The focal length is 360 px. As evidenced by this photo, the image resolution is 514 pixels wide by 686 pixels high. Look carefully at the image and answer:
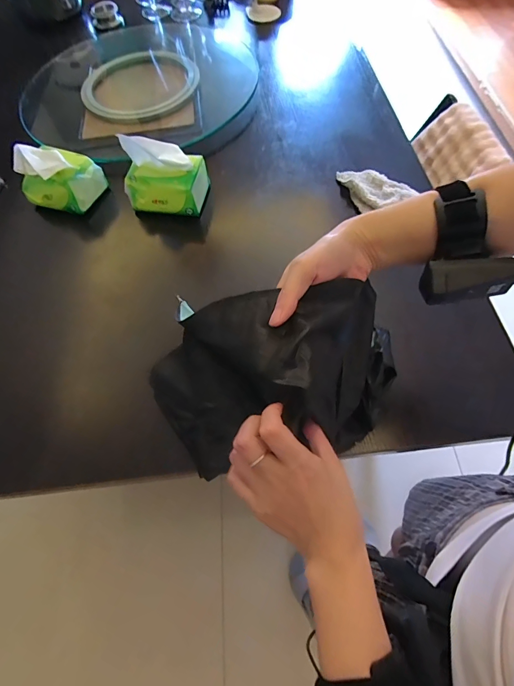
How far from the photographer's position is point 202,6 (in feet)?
3.909

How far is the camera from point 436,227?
0.291m

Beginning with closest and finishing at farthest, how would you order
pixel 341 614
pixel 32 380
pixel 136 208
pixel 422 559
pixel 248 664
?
pixel 341 614 < pixel 422 559 < pixel 32 380 < pixel 136 208 < pixel 248 664

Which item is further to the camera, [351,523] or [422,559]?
[422,559]

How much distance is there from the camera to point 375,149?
781 millimetres

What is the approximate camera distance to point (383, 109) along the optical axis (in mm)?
847

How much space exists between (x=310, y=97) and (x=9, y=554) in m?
1.685

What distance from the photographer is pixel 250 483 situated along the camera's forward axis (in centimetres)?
28.9

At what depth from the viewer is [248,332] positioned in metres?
0.307

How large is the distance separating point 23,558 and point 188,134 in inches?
56.71

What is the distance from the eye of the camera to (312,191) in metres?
0.794

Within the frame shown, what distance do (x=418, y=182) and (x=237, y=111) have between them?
0.518 meters

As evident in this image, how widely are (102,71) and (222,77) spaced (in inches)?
13.04

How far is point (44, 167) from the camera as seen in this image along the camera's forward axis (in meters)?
0.669

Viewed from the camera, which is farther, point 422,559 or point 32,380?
point 32,380

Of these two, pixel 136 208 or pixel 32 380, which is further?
pixel 136 208

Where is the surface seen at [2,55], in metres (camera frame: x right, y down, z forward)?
(-0.882, -0.996, 1.240)

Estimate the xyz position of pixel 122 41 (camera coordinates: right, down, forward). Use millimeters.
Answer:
(-490, -1099, 1303)

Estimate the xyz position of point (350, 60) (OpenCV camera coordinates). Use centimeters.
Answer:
(25.2, -76.0, 96.4)

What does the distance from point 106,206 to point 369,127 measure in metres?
0.622

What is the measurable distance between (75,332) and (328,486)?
0.510m

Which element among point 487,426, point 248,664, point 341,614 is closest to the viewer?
point 341,614

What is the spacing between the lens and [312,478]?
10.44 inches
